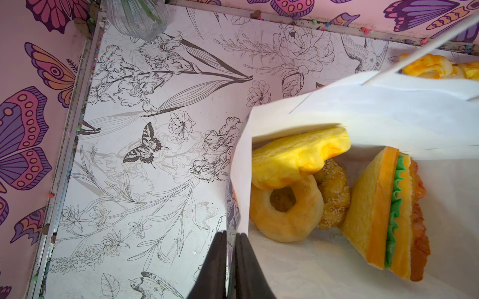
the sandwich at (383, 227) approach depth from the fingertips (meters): 0.053
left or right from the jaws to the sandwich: right
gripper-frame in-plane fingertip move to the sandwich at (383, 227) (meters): right by 0.150, down by 0.056
